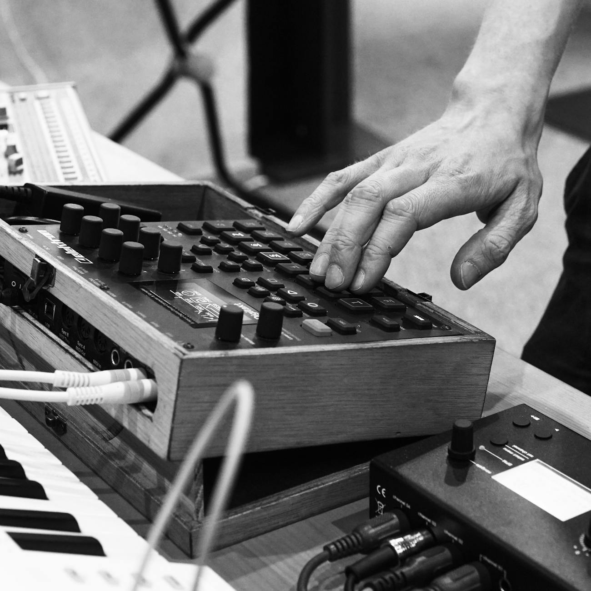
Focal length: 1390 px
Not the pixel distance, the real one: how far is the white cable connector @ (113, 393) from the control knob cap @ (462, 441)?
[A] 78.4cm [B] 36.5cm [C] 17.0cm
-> C
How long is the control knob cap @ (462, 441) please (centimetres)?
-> 2.1cm
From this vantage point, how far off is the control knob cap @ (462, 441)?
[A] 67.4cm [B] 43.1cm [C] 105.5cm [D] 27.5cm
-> A
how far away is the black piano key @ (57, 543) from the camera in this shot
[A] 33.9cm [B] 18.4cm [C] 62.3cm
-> C
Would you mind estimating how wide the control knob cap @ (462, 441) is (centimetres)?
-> 1.1cm
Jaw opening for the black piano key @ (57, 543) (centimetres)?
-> 0.7cm
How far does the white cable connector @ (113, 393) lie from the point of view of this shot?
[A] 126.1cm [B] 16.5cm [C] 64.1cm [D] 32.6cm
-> C
